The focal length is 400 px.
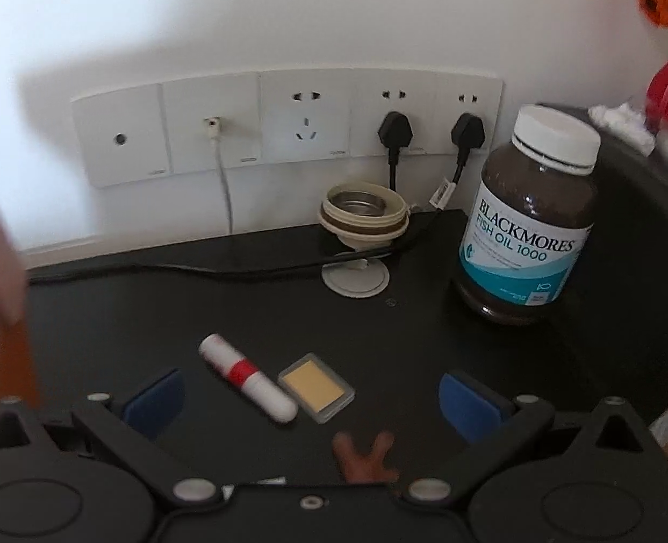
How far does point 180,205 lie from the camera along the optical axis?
1.219 feet

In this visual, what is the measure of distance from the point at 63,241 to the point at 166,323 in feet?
0.58

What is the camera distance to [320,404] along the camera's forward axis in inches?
9.92

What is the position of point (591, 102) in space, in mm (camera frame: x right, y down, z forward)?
(345, -223, 417)

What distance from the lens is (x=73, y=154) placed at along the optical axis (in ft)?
1.00

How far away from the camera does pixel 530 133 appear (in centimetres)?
24.0

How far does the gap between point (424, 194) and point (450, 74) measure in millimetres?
139

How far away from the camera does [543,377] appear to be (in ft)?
0.92

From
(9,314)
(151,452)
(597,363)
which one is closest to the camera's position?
(151,452)

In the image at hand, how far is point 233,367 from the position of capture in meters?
0.26

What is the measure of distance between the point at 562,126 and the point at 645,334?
18.7 centimetres

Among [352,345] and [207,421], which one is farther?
[352,345]

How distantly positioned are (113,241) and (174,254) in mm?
78

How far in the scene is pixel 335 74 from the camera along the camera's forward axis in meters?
0.33

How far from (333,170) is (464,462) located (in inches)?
14.02

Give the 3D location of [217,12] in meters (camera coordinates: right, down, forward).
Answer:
(-0.093, -0.216, 0.273)

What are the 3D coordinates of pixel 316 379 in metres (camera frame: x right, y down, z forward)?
(-0.012, 0.074, 0.267)

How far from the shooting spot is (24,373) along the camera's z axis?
5.18 inches

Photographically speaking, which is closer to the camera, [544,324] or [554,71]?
[544,324]

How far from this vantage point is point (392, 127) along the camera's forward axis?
36.1cm

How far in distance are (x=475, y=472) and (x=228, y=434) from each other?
0.679 ft

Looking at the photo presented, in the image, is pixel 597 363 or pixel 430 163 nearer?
pixel 597 363

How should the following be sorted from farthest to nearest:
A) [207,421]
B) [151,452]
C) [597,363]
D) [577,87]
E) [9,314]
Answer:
1. [577,87]
2. [597,363]
3. [207,421]
4. [9,314]
5. [151,452]
